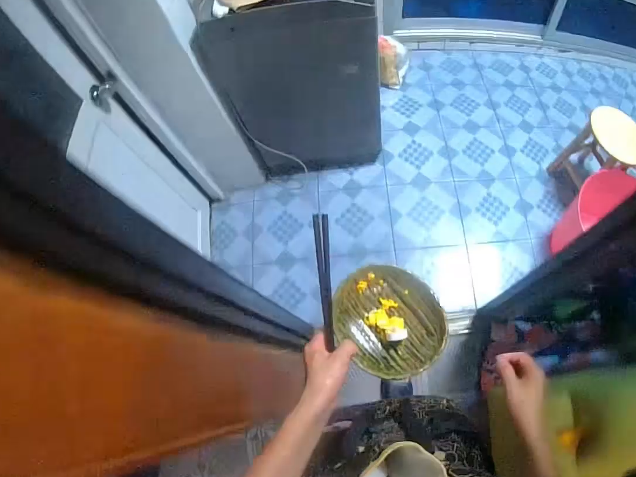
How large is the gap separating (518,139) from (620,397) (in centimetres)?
133.4

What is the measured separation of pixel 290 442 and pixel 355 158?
135.6 cm

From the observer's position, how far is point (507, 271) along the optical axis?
1350mm

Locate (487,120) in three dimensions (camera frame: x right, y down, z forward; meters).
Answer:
(0.808, -0.602, 1.572)

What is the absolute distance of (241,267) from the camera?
1509 millimetres

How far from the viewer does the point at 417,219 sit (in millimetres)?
1477

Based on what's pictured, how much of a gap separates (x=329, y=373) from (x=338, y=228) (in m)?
1.132

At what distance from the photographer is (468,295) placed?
1333mm

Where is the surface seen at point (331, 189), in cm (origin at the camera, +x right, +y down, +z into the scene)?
(5.7, -21.5, 158.6)

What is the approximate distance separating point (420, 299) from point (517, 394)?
0.199m

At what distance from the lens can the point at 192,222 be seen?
1532 millimetres

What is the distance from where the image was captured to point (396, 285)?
52.0 centimetres

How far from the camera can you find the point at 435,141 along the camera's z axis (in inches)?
61.27

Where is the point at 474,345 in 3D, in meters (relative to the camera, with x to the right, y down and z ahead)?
(0.588, 0.403, 1.227)

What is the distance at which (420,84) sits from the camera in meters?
1.679

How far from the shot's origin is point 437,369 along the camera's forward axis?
1.269 meters
